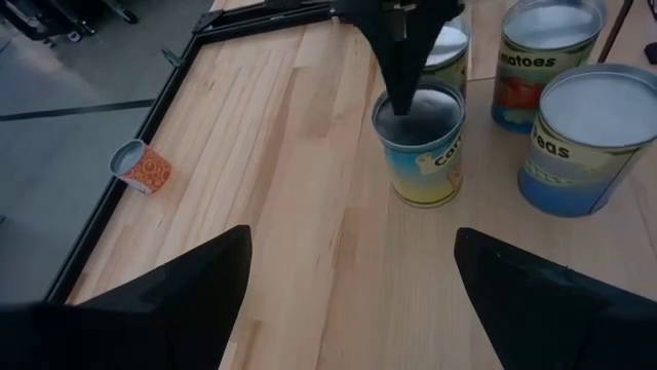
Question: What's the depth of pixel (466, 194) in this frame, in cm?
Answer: 31.3 cm

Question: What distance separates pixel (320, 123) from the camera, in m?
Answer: 0.481 m

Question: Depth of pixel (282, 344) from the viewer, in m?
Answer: 0.336 m

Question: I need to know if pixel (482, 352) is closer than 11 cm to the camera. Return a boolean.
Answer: false

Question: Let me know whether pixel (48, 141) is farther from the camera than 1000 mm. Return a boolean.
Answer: true

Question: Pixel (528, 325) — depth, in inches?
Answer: 3.0 in

